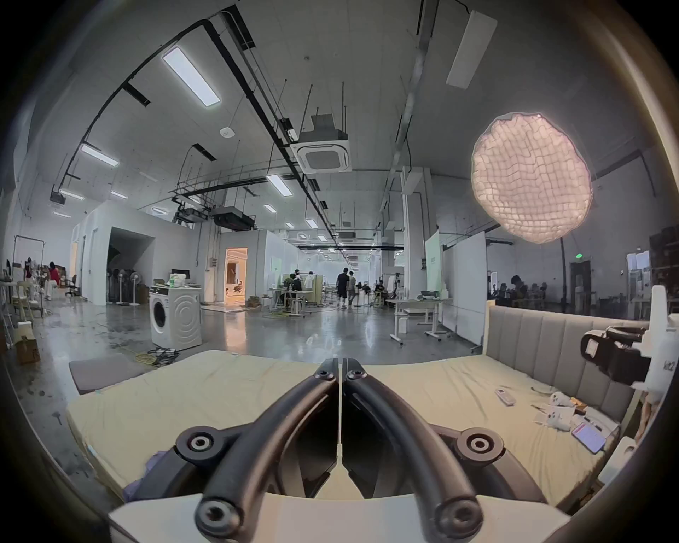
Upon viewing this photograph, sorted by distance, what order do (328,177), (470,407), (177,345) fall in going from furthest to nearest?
(328,177) → (177,345) → (470,407)

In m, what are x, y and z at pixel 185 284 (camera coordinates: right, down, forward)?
(-2.358, 0.184, 2.495)

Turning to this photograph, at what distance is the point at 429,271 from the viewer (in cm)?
449.0

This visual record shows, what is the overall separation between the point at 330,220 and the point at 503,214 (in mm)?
8318

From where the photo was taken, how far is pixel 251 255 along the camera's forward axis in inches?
294.93

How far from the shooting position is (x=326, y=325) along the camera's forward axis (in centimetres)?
478.4

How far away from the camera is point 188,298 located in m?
2.21

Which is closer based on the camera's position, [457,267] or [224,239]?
[457,267]

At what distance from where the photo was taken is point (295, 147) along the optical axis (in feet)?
9.86

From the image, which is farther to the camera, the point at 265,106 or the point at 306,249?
the point at 306,249

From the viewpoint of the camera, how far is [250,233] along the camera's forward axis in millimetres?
7586

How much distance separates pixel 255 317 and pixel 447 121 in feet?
24.51

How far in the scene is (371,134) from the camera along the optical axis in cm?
487.8

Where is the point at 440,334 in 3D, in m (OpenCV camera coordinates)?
(1.998, 1.250, 3.587)

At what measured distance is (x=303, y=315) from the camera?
589.4 centimetres

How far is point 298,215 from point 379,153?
14.088 feet

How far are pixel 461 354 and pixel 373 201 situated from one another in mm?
7679

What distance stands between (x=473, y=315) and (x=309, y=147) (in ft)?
12.85

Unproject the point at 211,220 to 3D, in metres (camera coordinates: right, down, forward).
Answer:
(-5.278, -2.136, 7.030)

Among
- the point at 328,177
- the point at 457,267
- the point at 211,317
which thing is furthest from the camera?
the point at 328,177

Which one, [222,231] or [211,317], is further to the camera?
[222,231]

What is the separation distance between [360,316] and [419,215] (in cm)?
390.5

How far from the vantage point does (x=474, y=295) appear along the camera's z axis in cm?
276.7
